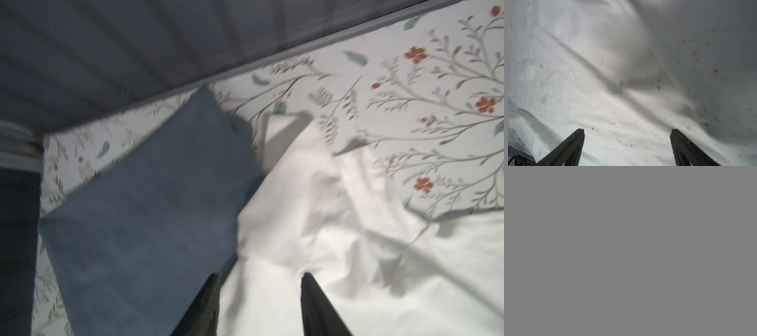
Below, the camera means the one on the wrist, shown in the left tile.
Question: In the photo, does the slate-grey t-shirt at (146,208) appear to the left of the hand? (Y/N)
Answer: Y.

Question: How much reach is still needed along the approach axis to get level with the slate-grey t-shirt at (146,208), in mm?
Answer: 110 mm.

